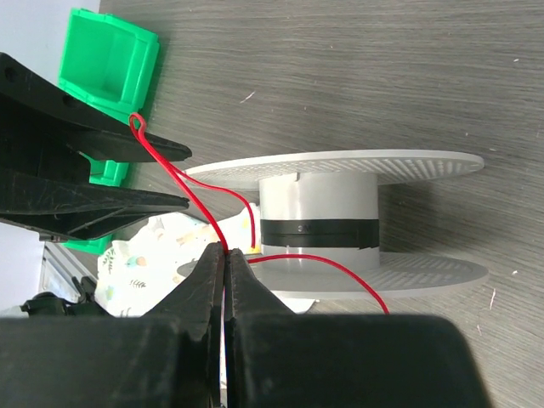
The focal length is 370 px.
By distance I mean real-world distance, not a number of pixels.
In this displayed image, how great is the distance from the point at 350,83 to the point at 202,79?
214mm

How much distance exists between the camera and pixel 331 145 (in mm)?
371

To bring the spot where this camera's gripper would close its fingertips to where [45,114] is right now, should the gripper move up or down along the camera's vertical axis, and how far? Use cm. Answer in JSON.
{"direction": "up", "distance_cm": 6.9}

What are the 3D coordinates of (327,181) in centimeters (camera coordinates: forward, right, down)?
(22.0, 3.2, -1.3)

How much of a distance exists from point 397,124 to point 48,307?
0.545 meters

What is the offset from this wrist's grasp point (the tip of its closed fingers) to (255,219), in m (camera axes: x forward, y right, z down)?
(0.259, 0.000, -0.002)

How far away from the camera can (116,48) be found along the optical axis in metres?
0.609

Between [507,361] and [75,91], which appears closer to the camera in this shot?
[507,361]

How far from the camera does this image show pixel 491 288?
0.291 m

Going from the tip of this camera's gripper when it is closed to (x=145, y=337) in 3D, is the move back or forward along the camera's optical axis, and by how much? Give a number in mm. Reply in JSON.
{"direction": "back", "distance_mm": 116}

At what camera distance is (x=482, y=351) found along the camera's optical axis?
29.4 cm

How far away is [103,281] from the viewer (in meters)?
0.618

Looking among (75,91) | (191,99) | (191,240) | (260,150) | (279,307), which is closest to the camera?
(279,307)

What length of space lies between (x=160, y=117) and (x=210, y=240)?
0.723 ft

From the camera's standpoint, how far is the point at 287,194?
0.742 feet

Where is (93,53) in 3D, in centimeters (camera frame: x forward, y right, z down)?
(59.9, -30.4, -25.7)

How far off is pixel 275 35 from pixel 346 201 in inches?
10.52

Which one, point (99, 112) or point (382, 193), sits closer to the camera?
point (99, 112)

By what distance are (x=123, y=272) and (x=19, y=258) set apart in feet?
1.287

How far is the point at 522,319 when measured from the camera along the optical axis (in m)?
0.280

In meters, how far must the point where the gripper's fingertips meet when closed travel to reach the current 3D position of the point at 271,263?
0.095

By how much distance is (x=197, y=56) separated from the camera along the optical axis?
0.490 metres

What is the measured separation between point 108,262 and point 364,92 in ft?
1.633

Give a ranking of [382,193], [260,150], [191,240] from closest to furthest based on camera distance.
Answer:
[382,193]
[260,150]
[191,240]

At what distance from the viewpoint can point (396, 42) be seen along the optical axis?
0.334 meters

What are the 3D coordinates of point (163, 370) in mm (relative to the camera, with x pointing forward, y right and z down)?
(32, -10, 15)

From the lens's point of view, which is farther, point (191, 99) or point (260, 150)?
point (191, 99)
